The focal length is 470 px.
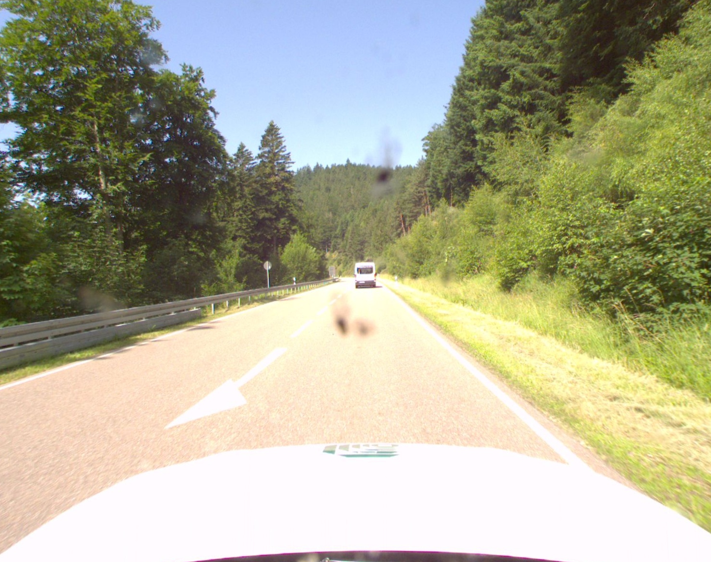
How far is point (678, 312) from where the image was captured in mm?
8002

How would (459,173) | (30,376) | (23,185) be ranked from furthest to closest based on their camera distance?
(459,173) > (23,185) > (30,376)

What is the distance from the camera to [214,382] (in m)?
6.71

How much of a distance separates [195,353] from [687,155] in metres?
10.9

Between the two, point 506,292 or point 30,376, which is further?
point 506,292

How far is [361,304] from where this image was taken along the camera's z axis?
22154 millimetres

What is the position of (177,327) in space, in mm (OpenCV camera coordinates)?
(-5412, 1380, 14150)

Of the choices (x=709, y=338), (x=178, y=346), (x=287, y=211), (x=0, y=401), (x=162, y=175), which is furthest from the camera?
(x=287, y=211)

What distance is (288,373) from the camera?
7.26m

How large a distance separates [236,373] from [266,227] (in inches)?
2860

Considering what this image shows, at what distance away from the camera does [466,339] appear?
405 inches

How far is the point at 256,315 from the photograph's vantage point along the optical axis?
18092 millimetres

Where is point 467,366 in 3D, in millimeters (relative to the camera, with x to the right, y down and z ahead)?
(1790, 1338, 7474)

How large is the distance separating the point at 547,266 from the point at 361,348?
8.33m

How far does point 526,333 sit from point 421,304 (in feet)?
34.0

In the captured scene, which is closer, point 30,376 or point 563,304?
point 30,376

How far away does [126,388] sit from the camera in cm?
653

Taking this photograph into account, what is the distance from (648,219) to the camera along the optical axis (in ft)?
28.8

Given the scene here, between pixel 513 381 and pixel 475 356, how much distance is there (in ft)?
6.45

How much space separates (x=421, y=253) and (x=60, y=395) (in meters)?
44.5

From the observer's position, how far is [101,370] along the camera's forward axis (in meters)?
7.77

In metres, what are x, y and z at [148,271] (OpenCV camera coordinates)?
(-9.85, -0.45, 22.08)

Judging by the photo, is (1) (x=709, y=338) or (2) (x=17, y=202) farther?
(2) (x=17, y=202)
